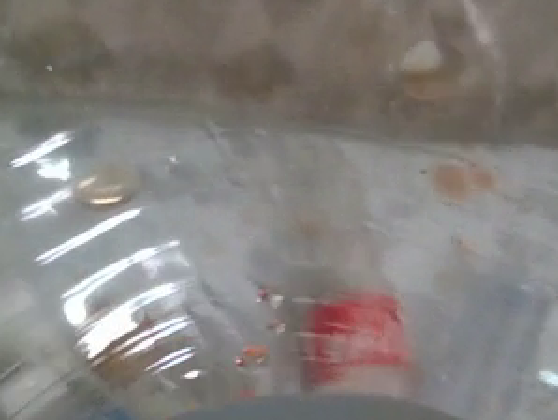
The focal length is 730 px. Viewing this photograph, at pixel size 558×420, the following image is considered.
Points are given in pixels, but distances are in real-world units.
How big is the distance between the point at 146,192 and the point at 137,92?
0.095 m

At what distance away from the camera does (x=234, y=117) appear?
0.569 m

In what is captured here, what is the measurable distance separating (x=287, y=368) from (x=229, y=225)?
0.351 feet

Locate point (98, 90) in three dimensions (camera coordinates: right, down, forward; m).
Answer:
(-0.130, -0.085, 0.533)

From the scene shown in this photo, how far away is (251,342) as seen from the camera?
1.473 feet

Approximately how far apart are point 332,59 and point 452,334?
226mm

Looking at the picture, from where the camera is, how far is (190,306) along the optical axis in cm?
44.7

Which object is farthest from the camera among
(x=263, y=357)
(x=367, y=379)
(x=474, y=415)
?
(x=474, y=415)

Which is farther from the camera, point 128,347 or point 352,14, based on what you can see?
point 352,14

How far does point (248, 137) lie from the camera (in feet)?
1.812

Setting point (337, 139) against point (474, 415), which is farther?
point (337, 139)

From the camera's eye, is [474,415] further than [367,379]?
Yes

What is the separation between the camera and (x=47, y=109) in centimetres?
50.0

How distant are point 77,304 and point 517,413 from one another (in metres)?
0.302

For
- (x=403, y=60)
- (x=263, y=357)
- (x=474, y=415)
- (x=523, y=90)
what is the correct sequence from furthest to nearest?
1. (x=523, y=90)
2. (x=403, y=60)
3. (x=474, y=415)
4. (x=263, y=357)

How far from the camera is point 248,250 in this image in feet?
1.605

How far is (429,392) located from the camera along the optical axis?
474 mm

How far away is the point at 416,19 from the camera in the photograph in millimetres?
553

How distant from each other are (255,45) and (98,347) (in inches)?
9.74

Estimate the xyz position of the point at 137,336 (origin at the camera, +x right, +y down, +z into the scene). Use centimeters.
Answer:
(-8.2, 7.4, 42.2)

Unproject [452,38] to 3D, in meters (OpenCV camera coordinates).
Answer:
(0.136, -0.134, 0.579)

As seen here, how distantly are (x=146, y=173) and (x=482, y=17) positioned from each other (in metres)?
0.285

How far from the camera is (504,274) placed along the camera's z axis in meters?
0.568
